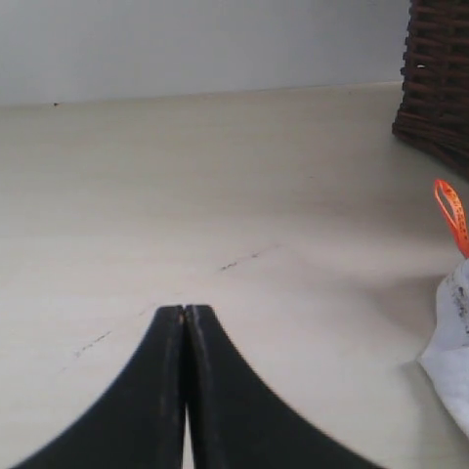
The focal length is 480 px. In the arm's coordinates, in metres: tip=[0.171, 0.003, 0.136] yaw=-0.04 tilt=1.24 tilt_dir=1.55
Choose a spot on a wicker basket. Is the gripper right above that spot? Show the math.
Wicker basket: pixel (445, 117)
Spot straight below the gripper: below the image
Offset right in the image ≈ 0.240 m
Offset up in the image ≈ 0.334 m
Image right, in the arm's axes = (cos(yaw), sin(yaw)) = (cos(-0.04), sin(-0.04)) = (0.999, -0.040)
Image up, in the arm's axes = (-sin(yaw), cos(yaw)) = (0.040, 0.999)
Move = offset right * image right + offset up * image up = 0.240 * (0.999, -0.040) + 0.334 * (0.040, 0.999) = (0.253, 0.324) m
New position = tip + move = (0.171, 0.003) + (0.253, 0.324) = (0.424, 0.327) m
Distance to move = sqrt(0.253^2 + 0.324^2) = 0.411 m
Lined up (within 0.02 m)? 0.411 >= 0.02, so no
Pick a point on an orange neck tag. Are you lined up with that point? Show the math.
Orange neck tag: pixel (461, 241)
Spot straight below the gripper: below the image
Offset right in the image ≈ 0.183 m
Offset up in the image ≈ 0.170 m
Image right, in the arm's axes = (cos(yaw), sin(yaw)) = (cos(-0.04), sin(-0.04)) = (0.999, -0.040)
Image up, in the arm's axes = (-sin(yaw), cos(yaw)) = (0.040, 0.999)
Move = offset right * image right + offset up * image up = 0.183 * (0.999, -0.040) + 0.170 * (0.040, 0.999) = (0.190, 0.163) m
New position = tip + move = (0.171, 0.003) + (0.190, 0.163) = (0.361, 0.166) m
Distance to move = sqrt(0.190^2 + 0.163^2) = 0.250 m
Lined up (within 0.02 m)? 0.250 >= 0.02, so no
